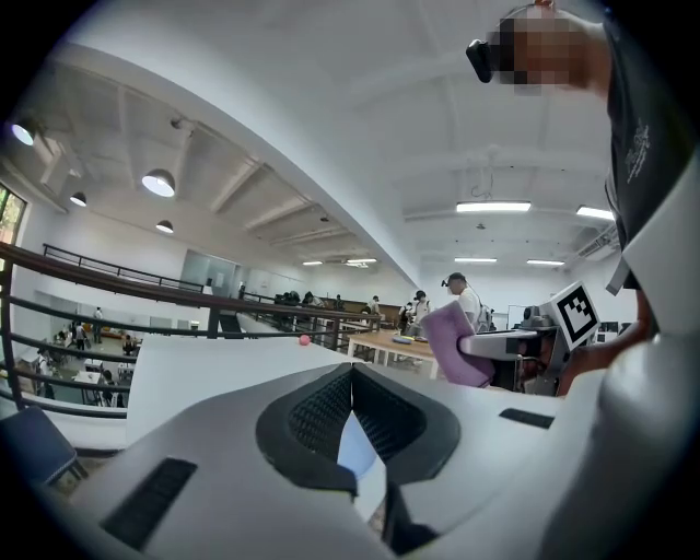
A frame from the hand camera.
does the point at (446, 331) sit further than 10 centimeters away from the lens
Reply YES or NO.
YES
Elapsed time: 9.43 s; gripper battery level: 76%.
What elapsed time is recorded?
The recorded elapsed time is 9.43 s.
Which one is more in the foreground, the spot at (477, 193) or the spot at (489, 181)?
the spot at (489, 181)
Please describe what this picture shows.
The picture is a wide-angle view past dark gripper jaws into a bright, white-walled upper-level room, with a railing overlooking a lower floor, several people, tables and a purple object near a black-and-white square marker.
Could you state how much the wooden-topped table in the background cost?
The price of the table cannot be determined from the photo.
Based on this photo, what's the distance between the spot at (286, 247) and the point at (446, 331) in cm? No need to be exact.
roughly 774 centimeters
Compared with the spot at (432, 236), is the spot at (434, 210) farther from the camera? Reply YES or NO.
NO
